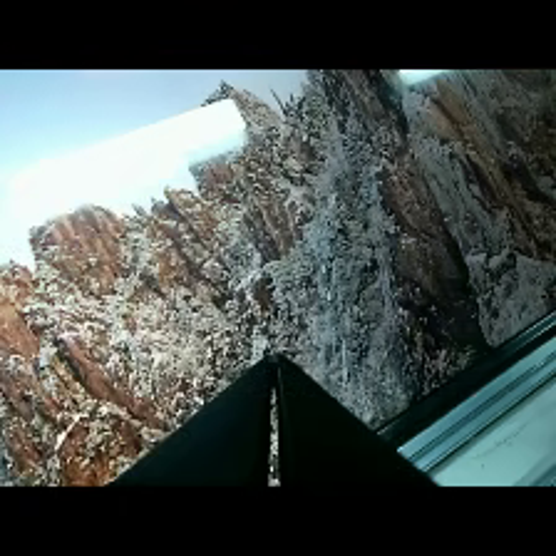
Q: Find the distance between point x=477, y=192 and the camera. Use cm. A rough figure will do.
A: around 71 cm
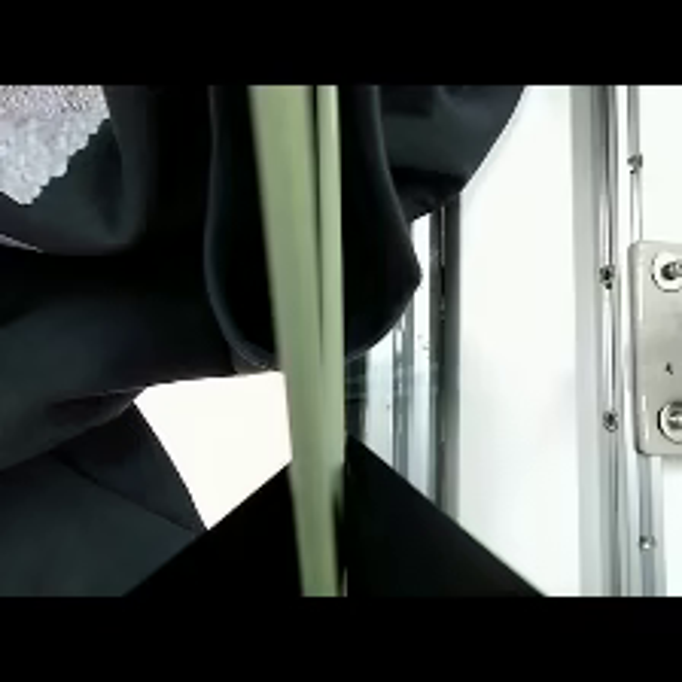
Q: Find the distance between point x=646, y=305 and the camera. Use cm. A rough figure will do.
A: around 34 cm
